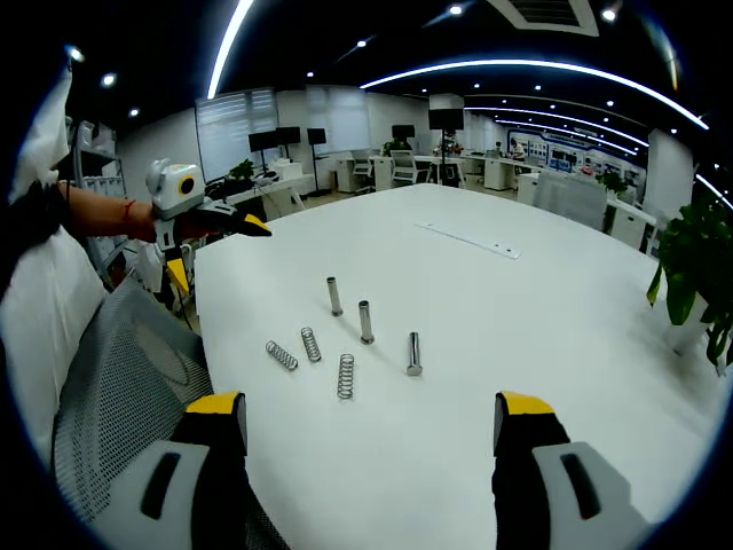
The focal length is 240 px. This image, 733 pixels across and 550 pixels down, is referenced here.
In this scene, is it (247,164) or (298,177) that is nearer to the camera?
(298,177)

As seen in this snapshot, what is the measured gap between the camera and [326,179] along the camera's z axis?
481.2 centimetres

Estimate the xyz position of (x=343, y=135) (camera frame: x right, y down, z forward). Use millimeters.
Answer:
(-622, -3271, 4595)

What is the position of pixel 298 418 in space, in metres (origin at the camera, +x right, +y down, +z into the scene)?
(-0.074, 0.136, 0.209)

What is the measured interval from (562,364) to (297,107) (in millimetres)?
5394

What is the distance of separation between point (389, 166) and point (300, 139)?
80.22 inches

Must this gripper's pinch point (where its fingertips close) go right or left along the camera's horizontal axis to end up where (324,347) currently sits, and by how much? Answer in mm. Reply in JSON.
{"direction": "left", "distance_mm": 63}

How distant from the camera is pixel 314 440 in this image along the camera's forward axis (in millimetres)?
189

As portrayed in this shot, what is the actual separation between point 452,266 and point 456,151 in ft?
14.999

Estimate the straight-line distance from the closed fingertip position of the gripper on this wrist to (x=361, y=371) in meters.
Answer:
0.140

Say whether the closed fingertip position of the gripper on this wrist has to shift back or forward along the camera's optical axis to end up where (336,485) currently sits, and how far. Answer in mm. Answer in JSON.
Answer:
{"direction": "forward", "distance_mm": 25}

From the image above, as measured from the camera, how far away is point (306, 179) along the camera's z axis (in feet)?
7.177

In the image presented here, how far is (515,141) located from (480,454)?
8.193m

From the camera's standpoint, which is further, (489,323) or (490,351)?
(489,323)

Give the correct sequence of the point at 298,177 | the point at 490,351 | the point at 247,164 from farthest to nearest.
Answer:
the point at 247,164, the point at 298,177, the point at 490,351

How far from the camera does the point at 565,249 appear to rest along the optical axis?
49.3 cm

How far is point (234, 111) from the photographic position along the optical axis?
3097 millimetres

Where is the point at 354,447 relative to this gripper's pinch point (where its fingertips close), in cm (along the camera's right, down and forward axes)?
(-1.9, 8.6, 5.7)

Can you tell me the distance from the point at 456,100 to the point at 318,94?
3371 millimetres

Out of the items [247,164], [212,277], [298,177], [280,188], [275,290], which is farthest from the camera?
[247,164]

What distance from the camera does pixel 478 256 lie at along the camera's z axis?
480 millimetres

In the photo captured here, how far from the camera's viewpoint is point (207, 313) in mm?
369

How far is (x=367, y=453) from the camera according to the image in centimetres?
17.7

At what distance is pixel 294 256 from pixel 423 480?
506mm

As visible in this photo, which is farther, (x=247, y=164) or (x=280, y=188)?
(x=247, y=164)

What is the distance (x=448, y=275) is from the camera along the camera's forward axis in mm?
420

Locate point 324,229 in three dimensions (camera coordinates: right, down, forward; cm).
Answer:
(-13.5, -15.8, 68.2)
